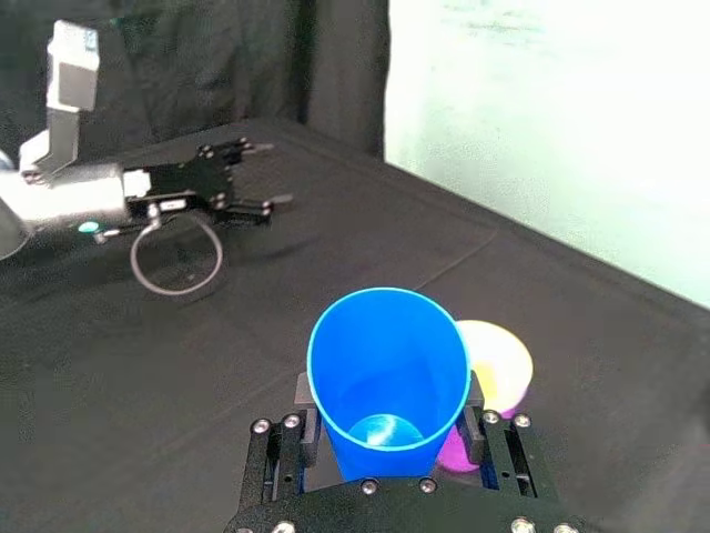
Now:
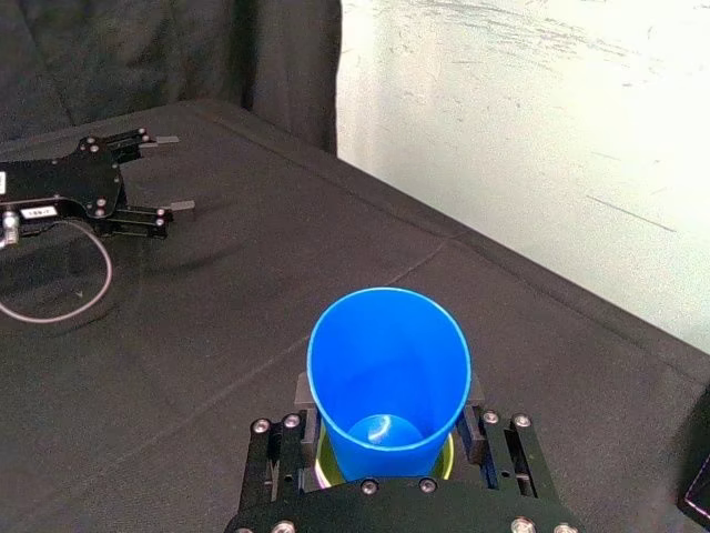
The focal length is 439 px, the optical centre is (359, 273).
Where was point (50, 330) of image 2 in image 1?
[176, 301]
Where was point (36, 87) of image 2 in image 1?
[131, 109]
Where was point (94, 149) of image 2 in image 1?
[210, 155]
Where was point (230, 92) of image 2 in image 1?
[288, 110]
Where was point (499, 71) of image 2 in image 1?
[537, 84]
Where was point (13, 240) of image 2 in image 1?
[156, 226]
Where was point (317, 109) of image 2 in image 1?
[365, 123]
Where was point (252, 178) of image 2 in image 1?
[319, 182]
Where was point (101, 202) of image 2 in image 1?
[221, 196]
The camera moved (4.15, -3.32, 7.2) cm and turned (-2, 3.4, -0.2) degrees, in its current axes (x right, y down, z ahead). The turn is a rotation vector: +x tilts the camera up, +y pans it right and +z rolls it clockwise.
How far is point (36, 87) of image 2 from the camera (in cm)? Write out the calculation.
In image 1: (131, 109)
Lens distortion: small
Without the rotation = (131, 109) rotated by (2, -3.4, 0.2) degrees = (94, 84)
Disparity in x = 94 - 36 = 58 px
Pixels from centre = 94 - 359 = -265 px
Depth = (focal length · move right - pixels from centre · move ahead) / disparity = (439 · 4.15 - (-265) · 7.2) / 58 = (1821.85 - (-1908)) / 58 = 3729.85 / 58 = 64.3 cm
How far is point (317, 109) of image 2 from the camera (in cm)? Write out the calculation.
In image 1: (365, 123)
Lens distortion: small
Without the rotation = (365, 123) rotated by (2, -3.4, 0.2) degrees = (339, 105)
Disparity in x = 339 - 317 = 22 px
Pixels from centre = 339 - 359 = -20 px
Depth = (focal length · move right - pixels from centre · move ahead) / disparity = (439 · 4.15 - (-20) · 7.2) / 22 = (1821.85 - (-144)) / 22 = 1965.85 / 22 = 89.4 cm
